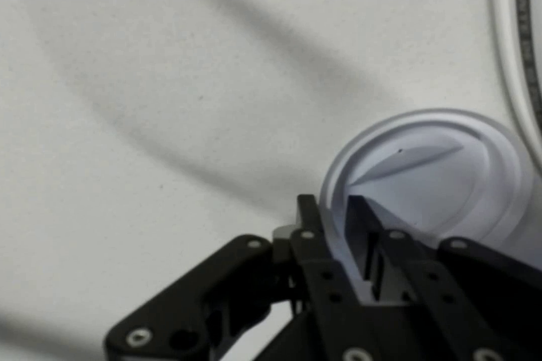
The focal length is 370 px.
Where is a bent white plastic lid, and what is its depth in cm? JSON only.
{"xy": [436, 164], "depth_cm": 16.1}
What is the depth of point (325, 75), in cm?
14.3
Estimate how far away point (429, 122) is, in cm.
15.1
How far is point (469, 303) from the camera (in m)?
0.088
